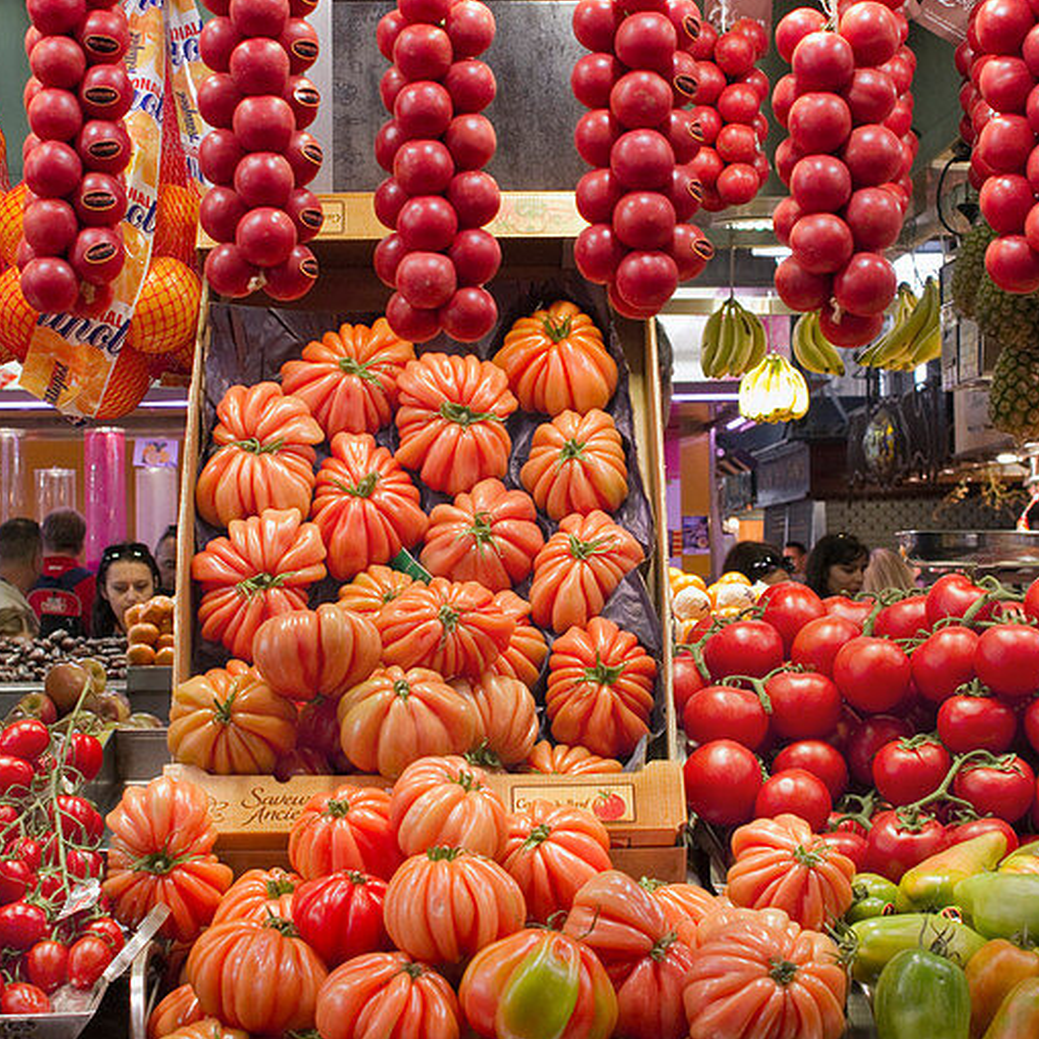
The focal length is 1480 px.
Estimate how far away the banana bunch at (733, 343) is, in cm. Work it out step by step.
Endpoints: (733, 298), (733, 377)
Real size ≈ 27.6 cm
Size in the image = 377 - 298 = 79 px
Depth = focal length × real size / size in the image = 1480 × 27.6 / 79 = 517.1 cm
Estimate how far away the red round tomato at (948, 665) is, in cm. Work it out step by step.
Endpoints: (940, 628), (940, 704)
Real size ≈ 13.6 cm
Size in the image = 704 - 628 = 76 px
Depth = focal length × real size / size in the image = 1480 × 13.6 / 76 = 264.8 cm
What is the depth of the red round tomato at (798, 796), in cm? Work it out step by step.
Endpoints: (757, 794), (831, 811)
Real size ≈ 12.9 cm
Size in the image = √((831 - 757)² + (811 - 794)²) = 76 px
Depth = focal length × real size / size in the image = 1480 × 12.9 / 76 = 251.2 cm
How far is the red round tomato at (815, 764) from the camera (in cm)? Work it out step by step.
Endpoints: (775, 756), (847, 785)
Real size ≈ 13.7 cm
Size in the image = √((847 - 775)² + (785 - 756)²) = 78 px
Depth = focal length × real size / size in the image = 1480 × 13.7 / 78 = 259.9 cm
